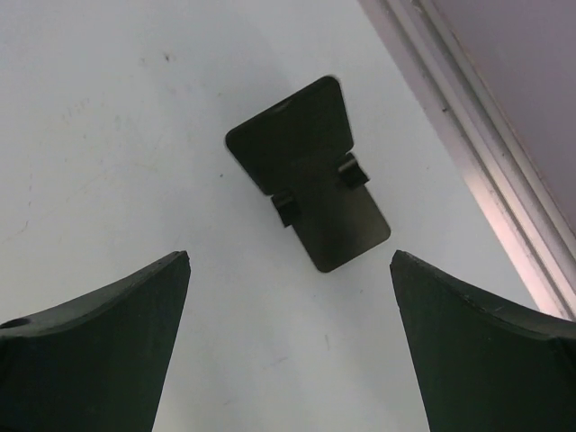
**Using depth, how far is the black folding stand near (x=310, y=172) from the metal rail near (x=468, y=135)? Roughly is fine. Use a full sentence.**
Taking depth into account, the black folding stand near (x=310, y=172) and the metal rail near (x=468, y=135) are 17 cm apart.

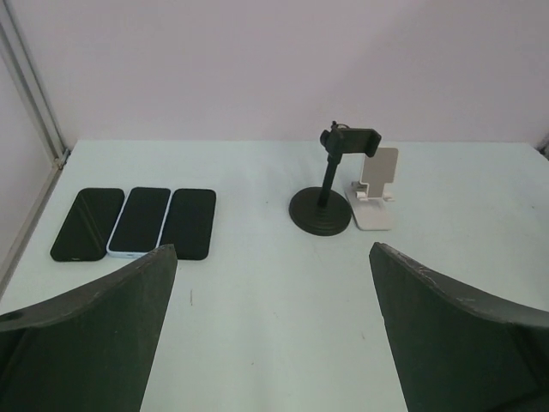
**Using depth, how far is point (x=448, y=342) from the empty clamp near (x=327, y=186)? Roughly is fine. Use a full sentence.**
Taking depth into account, point (x=448, y=342) and the empty clamp near (x=327, y=186) are 49 cm apart.

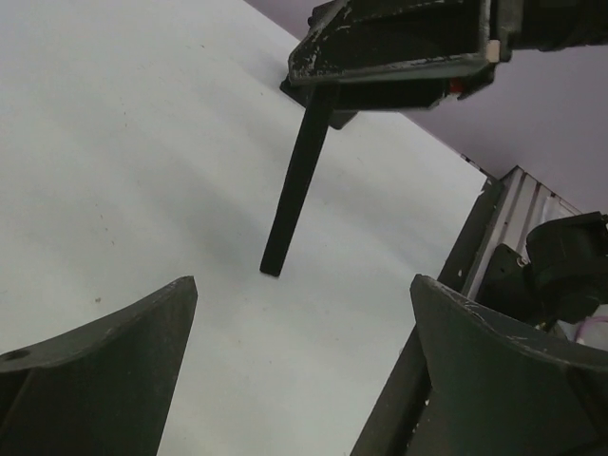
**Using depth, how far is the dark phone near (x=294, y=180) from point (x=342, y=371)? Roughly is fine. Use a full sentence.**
Taking depth into account, the dark phone near (x=294, y=180) and point (x=342, y=371) are 23 cm apart.

